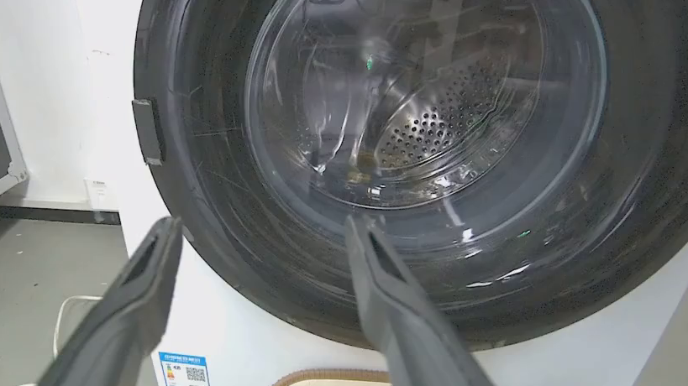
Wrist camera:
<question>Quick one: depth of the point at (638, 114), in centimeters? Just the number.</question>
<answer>35.4</answer>
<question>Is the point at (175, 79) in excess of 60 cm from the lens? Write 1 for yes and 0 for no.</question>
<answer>0</answer>
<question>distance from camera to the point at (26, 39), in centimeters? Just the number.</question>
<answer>87.3</answer>
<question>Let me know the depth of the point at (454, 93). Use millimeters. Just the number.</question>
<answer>412</answer>
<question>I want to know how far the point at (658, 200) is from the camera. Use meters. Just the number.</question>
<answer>0.366</answer>
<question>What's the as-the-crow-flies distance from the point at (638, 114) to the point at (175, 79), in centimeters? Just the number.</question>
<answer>37.4</answer>
